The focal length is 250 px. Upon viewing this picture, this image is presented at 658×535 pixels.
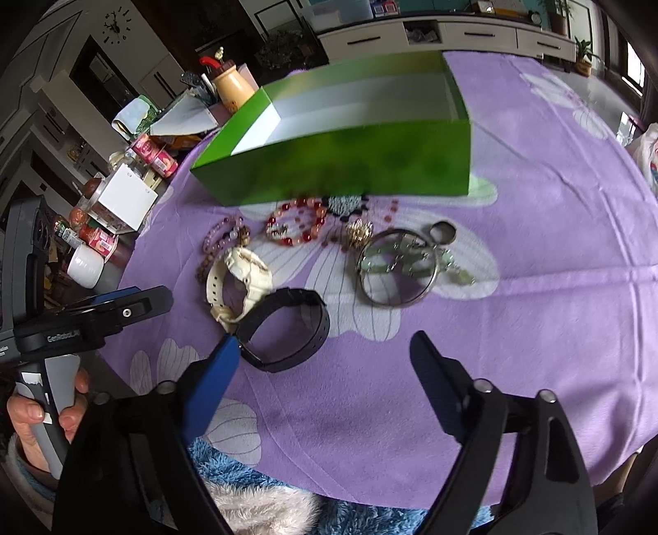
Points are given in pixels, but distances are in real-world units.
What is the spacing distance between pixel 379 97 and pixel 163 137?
1.466 ft

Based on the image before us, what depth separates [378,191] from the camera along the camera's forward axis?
0.696 feet

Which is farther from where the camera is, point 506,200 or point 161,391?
point 506,200

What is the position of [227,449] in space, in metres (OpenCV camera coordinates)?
(-0.077, 0.143, 0.150)

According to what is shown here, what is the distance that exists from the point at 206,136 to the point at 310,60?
1.54 m

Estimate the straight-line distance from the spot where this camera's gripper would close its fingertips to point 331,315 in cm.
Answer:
5.2

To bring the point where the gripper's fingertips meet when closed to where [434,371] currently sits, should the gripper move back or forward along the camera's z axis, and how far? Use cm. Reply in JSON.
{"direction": "back", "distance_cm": 4.5}

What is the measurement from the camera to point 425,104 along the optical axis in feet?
0.86

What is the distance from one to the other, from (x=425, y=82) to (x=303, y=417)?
15.55 inches

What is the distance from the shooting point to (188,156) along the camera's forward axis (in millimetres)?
461

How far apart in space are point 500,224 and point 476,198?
3.2cm

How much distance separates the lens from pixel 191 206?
34.3cm

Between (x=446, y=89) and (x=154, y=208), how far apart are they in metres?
0.54

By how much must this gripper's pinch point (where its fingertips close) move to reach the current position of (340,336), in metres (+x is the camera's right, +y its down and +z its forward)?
(0.009, 0.011, 0.042)

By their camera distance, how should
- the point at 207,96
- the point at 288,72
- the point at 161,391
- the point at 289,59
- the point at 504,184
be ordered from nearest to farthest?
the point at 161,391 < the point at 504,184 < the point at 207,96 < the point at 288,72 < the point at 289,59

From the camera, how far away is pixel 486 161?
192mm

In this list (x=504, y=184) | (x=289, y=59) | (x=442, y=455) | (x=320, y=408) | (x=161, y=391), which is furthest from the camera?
(x=289, y=59)

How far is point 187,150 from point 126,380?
0.53 metres

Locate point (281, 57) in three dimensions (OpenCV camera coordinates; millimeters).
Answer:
(-338, -1617, 1432)

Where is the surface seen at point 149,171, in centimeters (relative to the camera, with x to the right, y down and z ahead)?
(-42.6, -23.4, 47.3)

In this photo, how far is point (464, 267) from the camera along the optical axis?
0.522 ft

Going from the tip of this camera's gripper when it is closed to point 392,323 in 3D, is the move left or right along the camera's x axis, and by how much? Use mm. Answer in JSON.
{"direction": "right", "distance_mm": 44}

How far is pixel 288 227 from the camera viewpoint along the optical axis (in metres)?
0.24

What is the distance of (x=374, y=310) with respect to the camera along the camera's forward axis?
17.1 centimetres

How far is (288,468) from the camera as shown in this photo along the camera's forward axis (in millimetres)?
132

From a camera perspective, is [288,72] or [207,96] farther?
[288,72]
